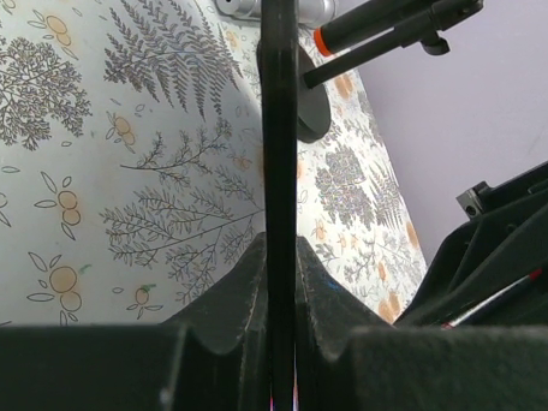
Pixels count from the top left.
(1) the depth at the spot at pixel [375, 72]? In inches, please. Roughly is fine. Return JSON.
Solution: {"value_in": 30}
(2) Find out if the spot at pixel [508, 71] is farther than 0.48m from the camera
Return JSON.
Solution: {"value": true}
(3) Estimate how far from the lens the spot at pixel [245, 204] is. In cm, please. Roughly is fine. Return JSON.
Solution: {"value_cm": 34}
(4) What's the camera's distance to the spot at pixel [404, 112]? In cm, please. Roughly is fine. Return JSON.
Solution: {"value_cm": 74}
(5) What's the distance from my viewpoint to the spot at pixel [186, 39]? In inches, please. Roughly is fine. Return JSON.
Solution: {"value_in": 13}
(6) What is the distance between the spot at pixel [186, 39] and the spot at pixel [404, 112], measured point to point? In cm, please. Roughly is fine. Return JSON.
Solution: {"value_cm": 49}
